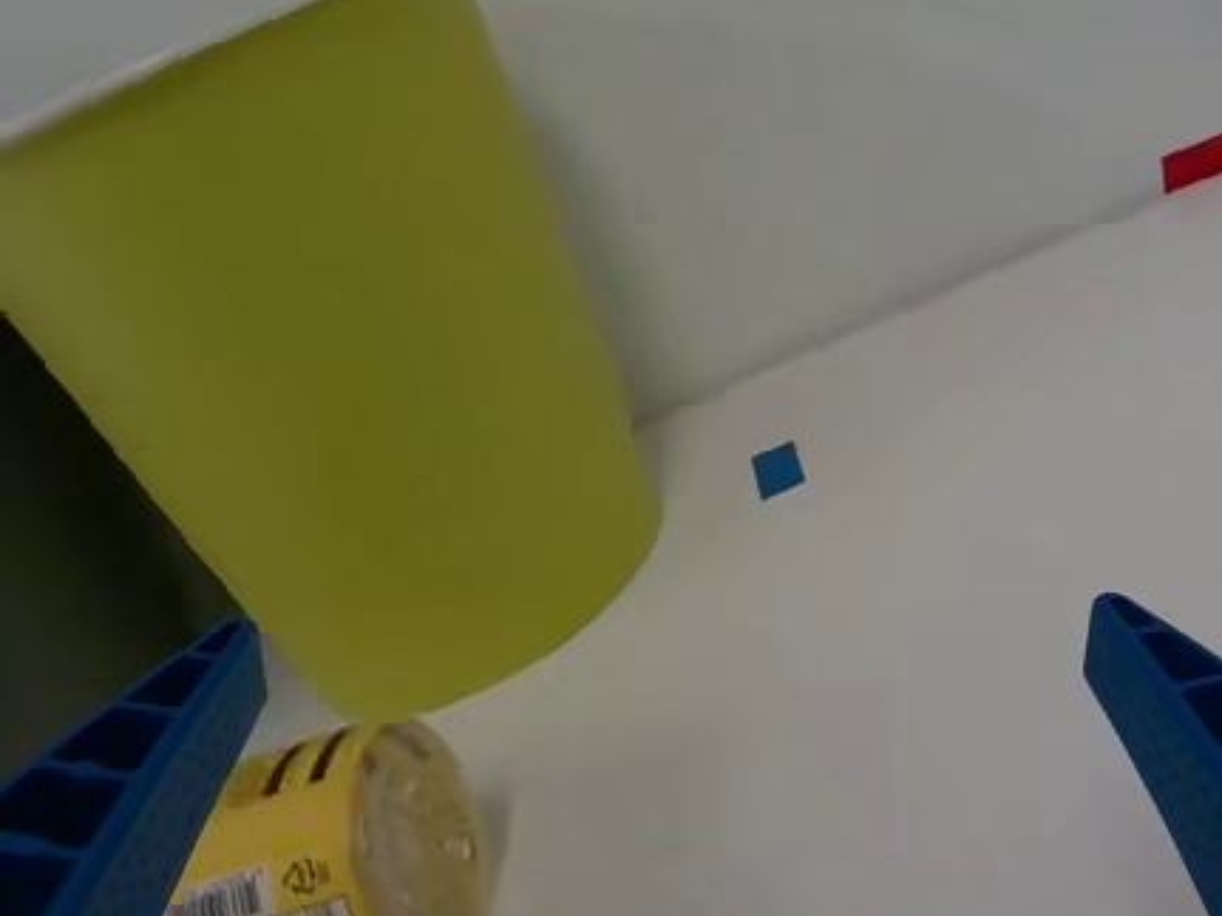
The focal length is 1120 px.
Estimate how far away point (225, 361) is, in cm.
33.4
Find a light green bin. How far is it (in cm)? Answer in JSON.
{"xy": [344, 344], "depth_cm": 34.1}
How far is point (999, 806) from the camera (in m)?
0.254
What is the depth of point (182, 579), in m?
0.490
